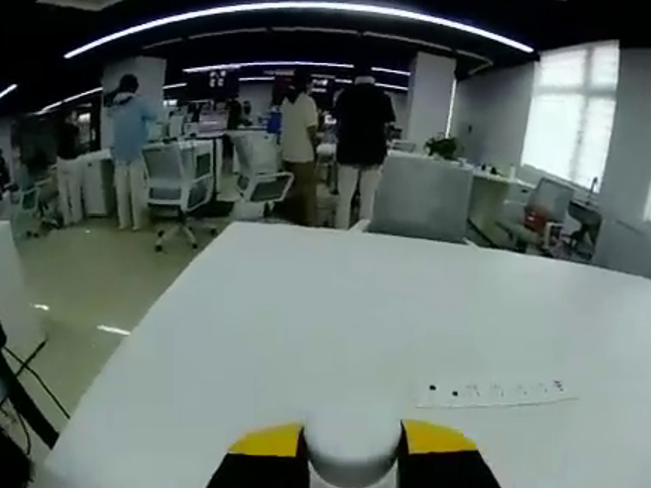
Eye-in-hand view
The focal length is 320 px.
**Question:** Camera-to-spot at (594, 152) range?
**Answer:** 2.26 m

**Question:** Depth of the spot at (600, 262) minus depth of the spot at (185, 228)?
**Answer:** -1.49 m

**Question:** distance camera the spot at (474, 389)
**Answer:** 0.38 m

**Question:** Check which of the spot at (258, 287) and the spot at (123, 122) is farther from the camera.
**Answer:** the spot at (123, 122)

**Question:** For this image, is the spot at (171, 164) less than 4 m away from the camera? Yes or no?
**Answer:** yes

